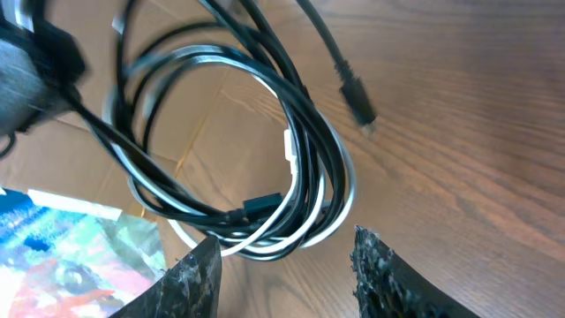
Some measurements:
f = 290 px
Looking at this photo, would you say point (522,302) is nearer to the camera than point (192,124)? Reply YES or NO.
YES
Work out how far point (71,152) is from point (428,233). In centimetres, please. Just the number.
87.3
Could you estimate how far point (500,157) is from the camera? In centimetres, please. Just the number.
24.8
